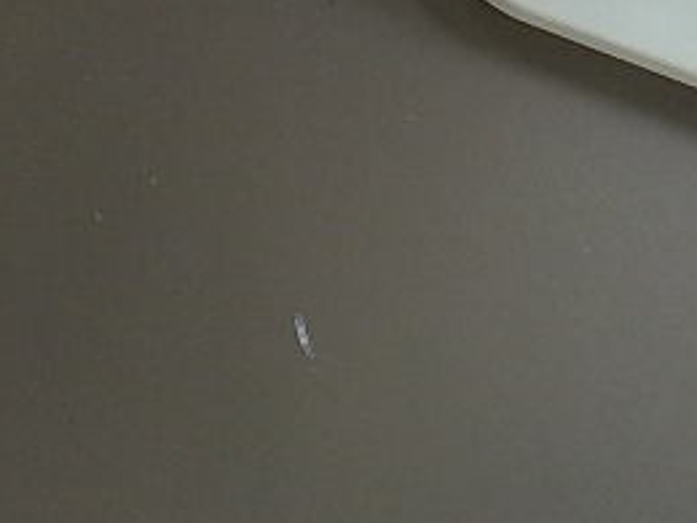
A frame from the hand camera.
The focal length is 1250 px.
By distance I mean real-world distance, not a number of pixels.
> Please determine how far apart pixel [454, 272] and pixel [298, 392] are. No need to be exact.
52 mm
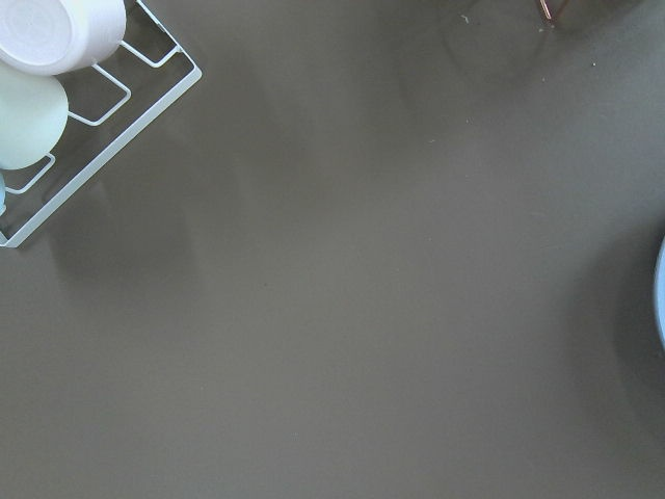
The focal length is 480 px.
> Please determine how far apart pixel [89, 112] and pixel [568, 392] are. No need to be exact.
458 mm
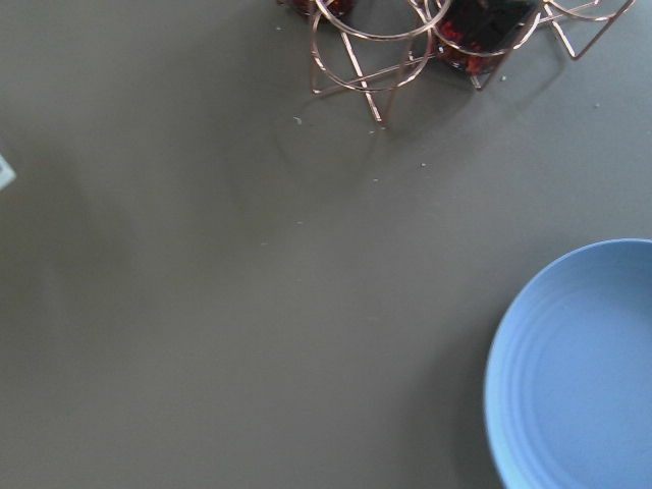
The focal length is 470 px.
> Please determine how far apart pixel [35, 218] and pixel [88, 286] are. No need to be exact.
70 mm
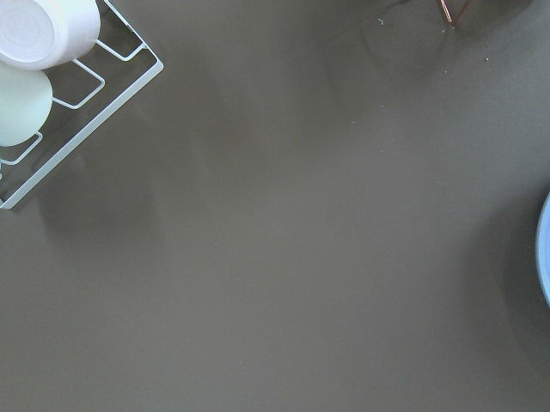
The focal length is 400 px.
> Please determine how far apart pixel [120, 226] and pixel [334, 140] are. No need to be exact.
234 mm
